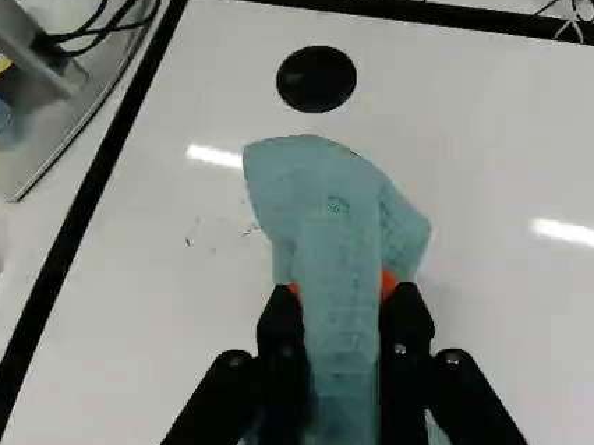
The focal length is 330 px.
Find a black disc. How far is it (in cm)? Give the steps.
Location: (317, 78)
Opposite edges: (276, 79), (356, 79)
Apparent span = 356 - 276 = 80 px
True span ≈ 8.9 cm
Depth = focal length * true span / apparent span = 330 * 8.9 / 80 = 36.7 cm
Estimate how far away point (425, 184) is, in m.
0.33
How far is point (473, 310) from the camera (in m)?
0.29
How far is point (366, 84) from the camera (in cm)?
36.4
